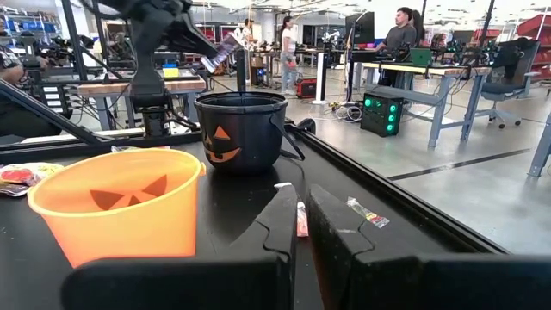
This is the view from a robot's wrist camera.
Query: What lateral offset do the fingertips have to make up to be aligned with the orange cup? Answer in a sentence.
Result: Lining my fingers up with the orange cup takes a sideways move of 13.1 cm to the left.
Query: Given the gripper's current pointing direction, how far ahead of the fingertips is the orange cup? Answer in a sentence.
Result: The approach depth from the fingertips to the orange cup is about 8.2 cm.
